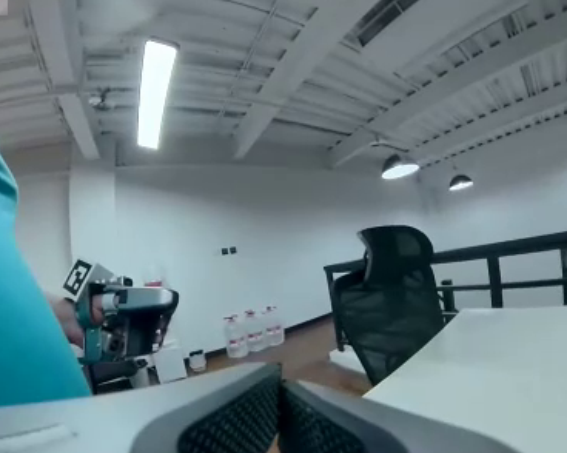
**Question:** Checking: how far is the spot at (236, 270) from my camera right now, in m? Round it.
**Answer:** That's 3.3 meters.

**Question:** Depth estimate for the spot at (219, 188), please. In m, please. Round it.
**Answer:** It's about 3.5 meters away.

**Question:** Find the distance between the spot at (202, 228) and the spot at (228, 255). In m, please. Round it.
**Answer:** 0.5 meters

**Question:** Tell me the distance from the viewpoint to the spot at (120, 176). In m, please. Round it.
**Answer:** 2.9 meters from the camera.

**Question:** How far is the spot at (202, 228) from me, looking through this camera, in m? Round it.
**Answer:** Around 3.3 meters.

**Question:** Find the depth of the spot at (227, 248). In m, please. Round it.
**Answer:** The spot at (227, 248) sits about 3.3 meters away.

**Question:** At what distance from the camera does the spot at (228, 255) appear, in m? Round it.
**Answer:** Roughly 3.3 meters from the viewpoint.

